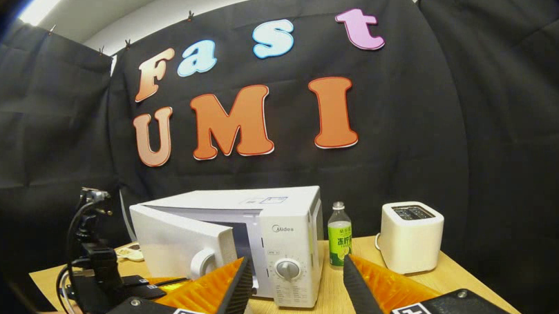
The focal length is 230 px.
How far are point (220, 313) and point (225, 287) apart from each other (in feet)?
0.094

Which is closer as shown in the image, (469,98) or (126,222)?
(469,98)

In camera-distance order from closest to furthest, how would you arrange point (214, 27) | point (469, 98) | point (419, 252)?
point (419, 252), point (469, 98), point (214, 27)

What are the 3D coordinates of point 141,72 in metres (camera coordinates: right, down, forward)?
(-0.763, -0.524, 0.944)

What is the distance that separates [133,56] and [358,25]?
124.7 centimetres

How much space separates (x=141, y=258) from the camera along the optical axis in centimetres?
57.0

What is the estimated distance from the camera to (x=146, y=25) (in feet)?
3.457

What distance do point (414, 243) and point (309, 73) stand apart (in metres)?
0.704

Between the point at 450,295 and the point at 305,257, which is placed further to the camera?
the point at 305,257

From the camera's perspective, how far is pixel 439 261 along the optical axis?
1.256 ft

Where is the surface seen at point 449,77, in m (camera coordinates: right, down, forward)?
(0.680, -0.374, 0.634)

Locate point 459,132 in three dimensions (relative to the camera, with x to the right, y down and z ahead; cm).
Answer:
(68.1, -11.3, 62.1)

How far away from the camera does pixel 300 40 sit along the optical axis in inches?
30.29

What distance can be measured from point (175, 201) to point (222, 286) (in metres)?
0.415

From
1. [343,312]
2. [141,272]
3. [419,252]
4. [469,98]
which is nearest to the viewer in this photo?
[343,312]

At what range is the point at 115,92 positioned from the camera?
94.0cm

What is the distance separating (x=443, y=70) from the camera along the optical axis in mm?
641

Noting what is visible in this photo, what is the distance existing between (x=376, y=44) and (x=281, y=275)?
0.918 metres

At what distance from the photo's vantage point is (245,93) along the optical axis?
80.3cm

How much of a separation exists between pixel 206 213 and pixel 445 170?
785 millimetres

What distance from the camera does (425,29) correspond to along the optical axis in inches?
26.00

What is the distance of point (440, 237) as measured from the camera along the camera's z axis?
33.9 cm

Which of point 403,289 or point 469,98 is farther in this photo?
point 469,98
